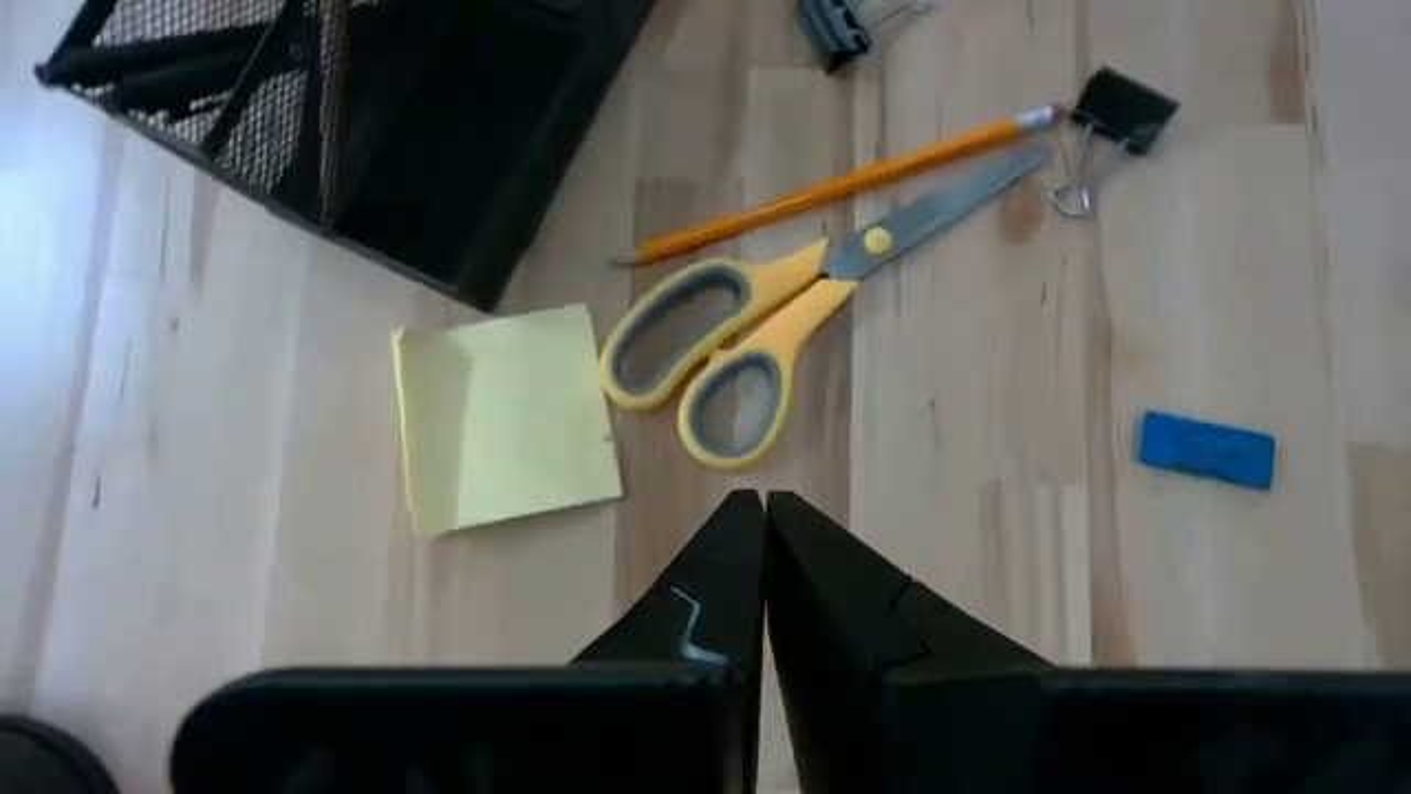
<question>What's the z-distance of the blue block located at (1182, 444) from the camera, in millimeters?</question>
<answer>257 mm or so.</answer>
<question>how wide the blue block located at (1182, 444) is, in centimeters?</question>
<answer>Just about 1.9 cm.</answer>
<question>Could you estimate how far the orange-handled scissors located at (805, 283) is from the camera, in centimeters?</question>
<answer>Roughly 27.4 cm.</answer>
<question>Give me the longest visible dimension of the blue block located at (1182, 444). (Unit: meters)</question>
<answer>Estimated 0.049 m.</answer>
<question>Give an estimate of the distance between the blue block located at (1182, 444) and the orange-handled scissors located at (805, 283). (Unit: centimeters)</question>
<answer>It's about 14.9 cm.</answer>
